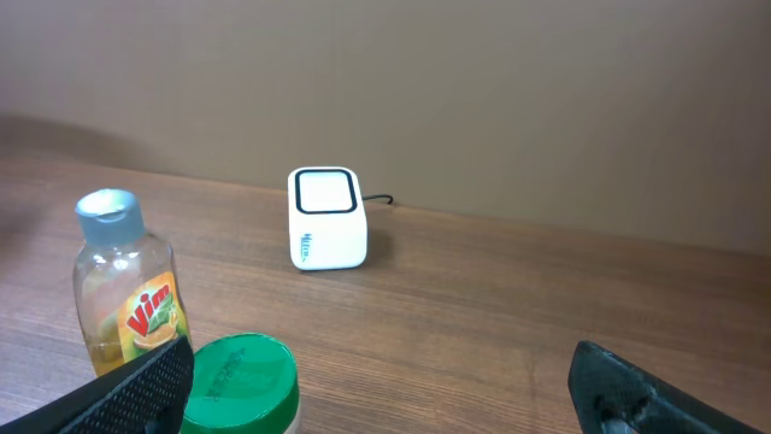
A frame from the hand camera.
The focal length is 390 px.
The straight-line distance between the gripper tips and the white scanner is 35.9 cm.
